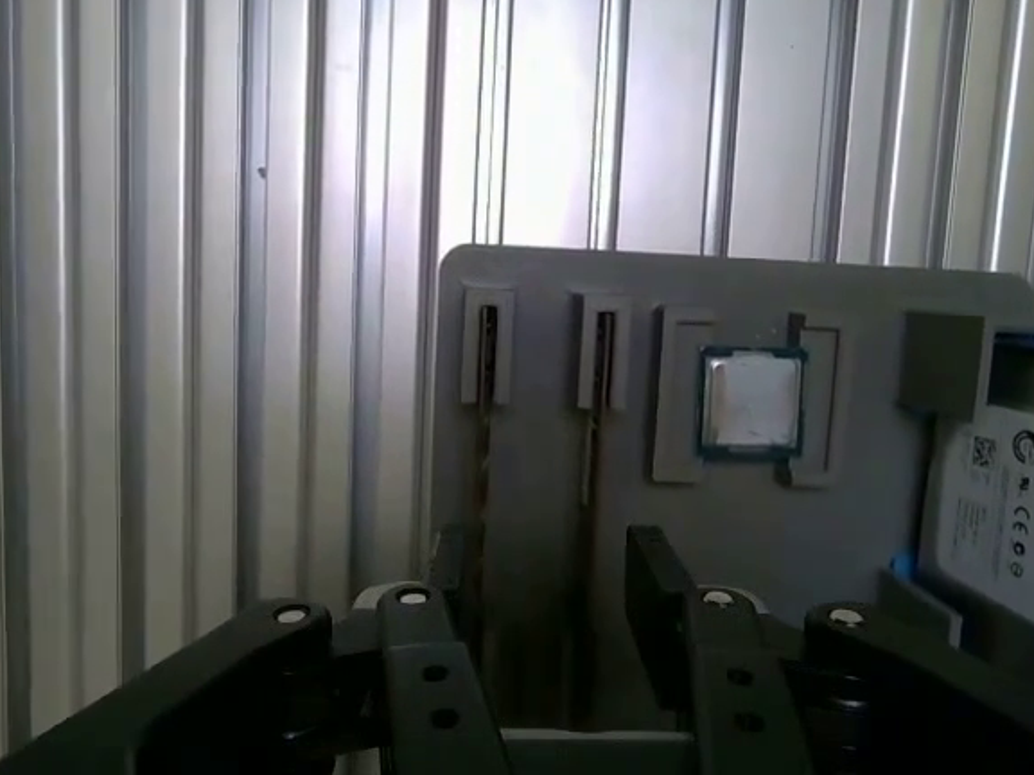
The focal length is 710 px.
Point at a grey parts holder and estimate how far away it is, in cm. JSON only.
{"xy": [575, 447], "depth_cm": 24.0}
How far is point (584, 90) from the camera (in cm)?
23.8
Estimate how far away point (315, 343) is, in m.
0.24
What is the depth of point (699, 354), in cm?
23.2
